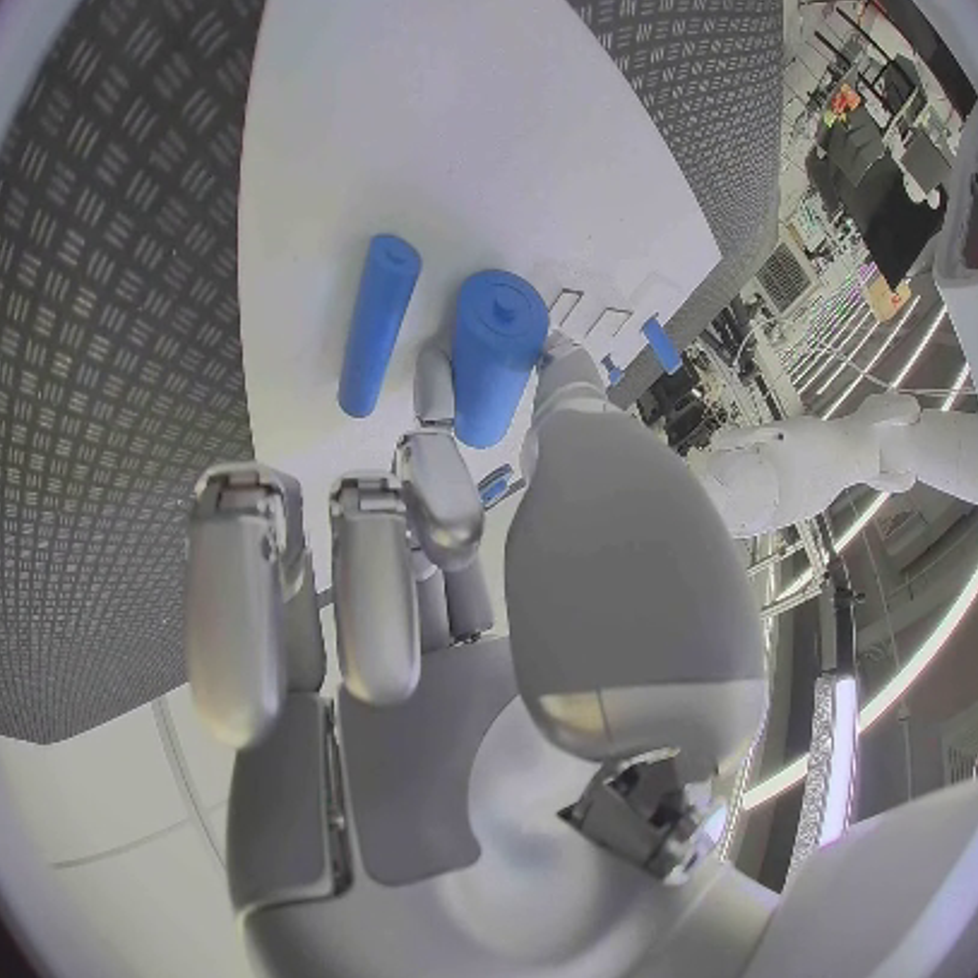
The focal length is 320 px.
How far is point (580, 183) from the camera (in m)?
0.11
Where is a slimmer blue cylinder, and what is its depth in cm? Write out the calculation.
Location: (380, 325)
Edge pixels: (349, 415), (399, 239)
Apparent span = √((399 - 349)² + (415 - 239)²) = 183 px
Real span ≈ 5.3 cm
Distance from the camera = focal length × real span / apparent span = 320 × 5.3 / 183 = 9.3 cm
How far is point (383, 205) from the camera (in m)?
0.07
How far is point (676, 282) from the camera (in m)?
0.25
